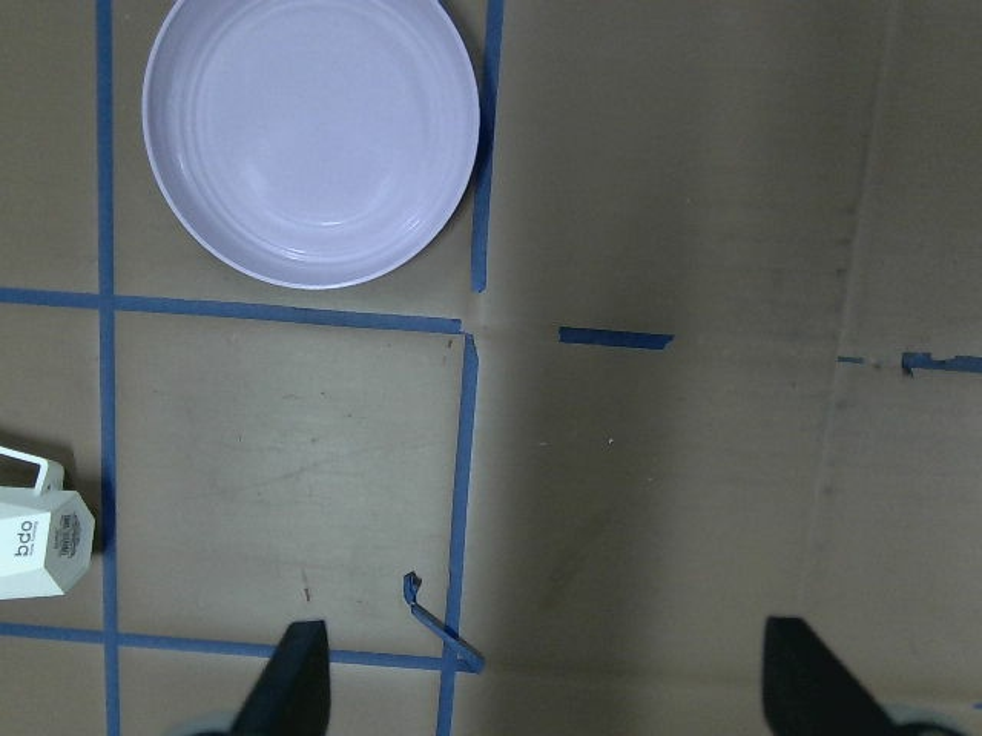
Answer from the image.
The gripper needs to line up with the cup at <46, 520>; what side-to-side move does that take? -> 28.6 centimeters left.
Forward gap along the tool axis between gripper tips and the cup at <46, 520>? -> 26.7 centimeters.
Which horizontal and vertical shift centers the end effector on the plate at <312, 126>? -> 12.6 centimeters left / 17.8 centimeters up.
